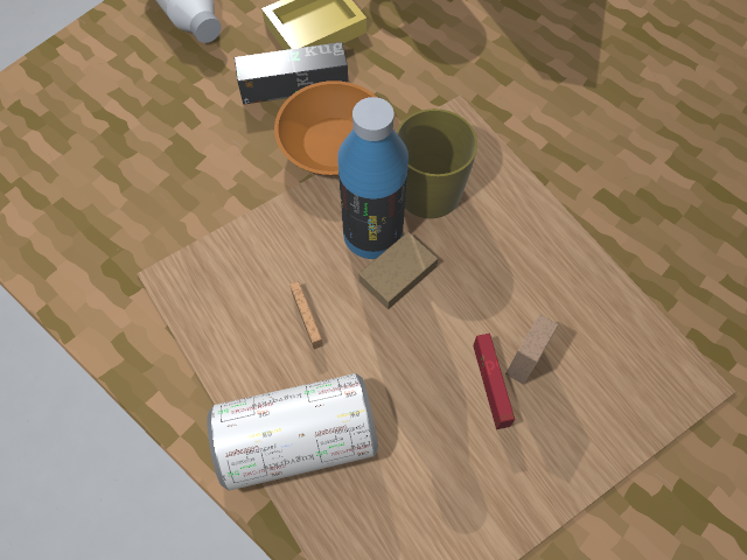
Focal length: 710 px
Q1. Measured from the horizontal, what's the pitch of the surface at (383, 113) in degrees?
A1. 0

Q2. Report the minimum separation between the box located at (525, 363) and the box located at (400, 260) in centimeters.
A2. 10.4

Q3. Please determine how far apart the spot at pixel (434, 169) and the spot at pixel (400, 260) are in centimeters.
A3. 11.6

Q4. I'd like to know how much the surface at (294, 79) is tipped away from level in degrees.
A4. 89

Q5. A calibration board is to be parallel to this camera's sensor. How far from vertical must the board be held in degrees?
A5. 64

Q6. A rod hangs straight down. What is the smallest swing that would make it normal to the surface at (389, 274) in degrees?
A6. 0

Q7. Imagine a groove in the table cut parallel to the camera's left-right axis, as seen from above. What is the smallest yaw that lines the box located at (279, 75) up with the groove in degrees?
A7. 11

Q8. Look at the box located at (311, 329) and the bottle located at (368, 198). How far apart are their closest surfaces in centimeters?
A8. 6.0

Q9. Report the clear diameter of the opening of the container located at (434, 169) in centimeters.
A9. 6.8

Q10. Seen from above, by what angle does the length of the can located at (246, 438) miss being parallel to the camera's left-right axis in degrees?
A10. 13

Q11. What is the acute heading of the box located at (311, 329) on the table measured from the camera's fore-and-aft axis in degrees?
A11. 22

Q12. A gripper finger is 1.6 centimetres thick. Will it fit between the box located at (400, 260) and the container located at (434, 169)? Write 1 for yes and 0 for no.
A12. 1

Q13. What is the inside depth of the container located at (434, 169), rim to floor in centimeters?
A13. 7.7

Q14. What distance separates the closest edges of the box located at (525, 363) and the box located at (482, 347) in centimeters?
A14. 0.9

